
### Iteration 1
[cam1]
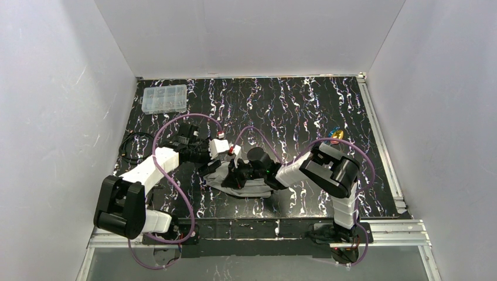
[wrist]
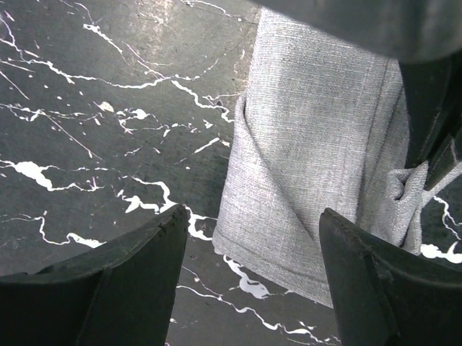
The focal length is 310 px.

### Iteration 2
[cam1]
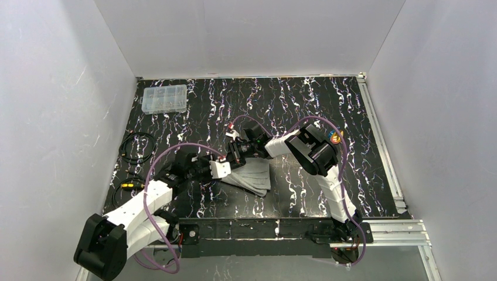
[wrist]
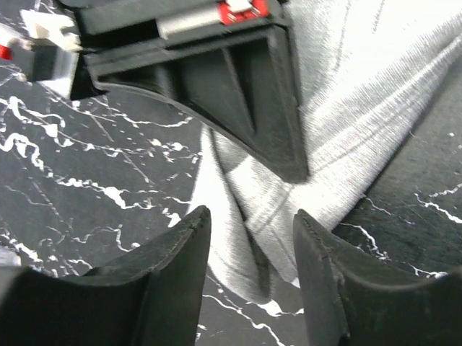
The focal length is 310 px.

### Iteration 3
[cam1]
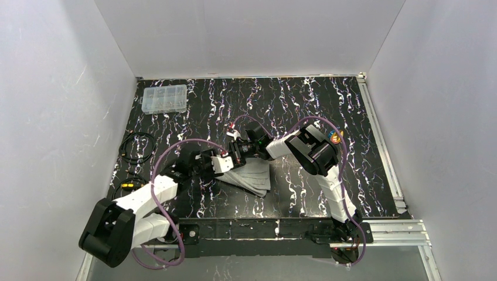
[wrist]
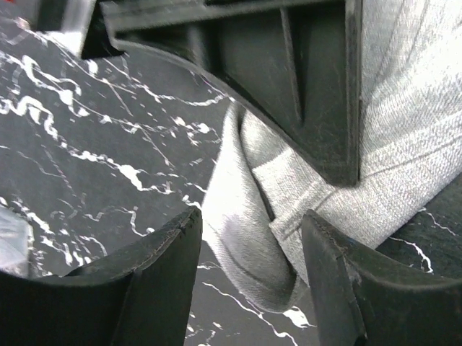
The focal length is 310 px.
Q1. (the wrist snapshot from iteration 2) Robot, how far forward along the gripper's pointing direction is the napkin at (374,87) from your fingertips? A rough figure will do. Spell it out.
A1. four centimetres

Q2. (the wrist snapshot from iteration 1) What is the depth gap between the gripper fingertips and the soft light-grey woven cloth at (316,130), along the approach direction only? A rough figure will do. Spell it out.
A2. four centimetres

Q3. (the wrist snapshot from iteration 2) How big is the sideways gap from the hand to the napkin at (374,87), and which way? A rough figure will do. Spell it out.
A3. six centimetres to the right

